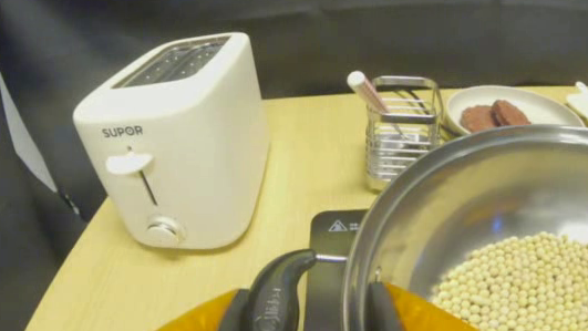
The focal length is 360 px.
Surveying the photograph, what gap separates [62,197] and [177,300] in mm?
582

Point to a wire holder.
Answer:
(402, 134)

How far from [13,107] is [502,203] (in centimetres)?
83.2

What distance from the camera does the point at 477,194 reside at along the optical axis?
213 millimetres

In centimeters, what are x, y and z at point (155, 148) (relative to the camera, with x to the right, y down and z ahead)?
(-10.6, -1.3, 25.6)

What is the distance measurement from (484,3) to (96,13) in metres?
0.700

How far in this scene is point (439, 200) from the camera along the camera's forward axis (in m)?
0.205

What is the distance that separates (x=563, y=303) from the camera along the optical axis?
157 mm

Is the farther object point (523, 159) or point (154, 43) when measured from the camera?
point (154, 43)

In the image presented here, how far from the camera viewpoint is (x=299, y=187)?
424mm

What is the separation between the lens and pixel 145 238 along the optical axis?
1.077 feet

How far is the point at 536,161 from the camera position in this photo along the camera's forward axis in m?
0.209

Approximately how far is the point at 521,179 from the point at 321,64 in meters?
0.453

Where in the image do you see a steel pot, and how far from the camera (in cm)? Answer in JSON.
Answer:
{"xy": [557, 200], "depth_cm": 21.0}

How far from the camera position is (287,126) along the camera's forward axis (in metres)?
0.556

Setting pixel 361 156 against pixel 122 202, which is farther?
pixel 361 156

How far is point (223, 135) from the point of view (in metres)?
0.290

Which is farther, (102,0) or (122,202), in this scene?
(102,0)

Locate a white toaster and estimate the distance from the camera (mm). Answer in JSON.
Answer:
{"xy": [175, 140], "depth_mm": 254}

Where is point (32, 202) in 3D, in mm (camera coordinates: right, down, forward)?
(-536, 99, 581)

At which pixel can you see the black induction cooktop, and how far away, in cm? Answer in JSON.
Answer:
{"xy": [328, 304], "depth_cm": 22.5}
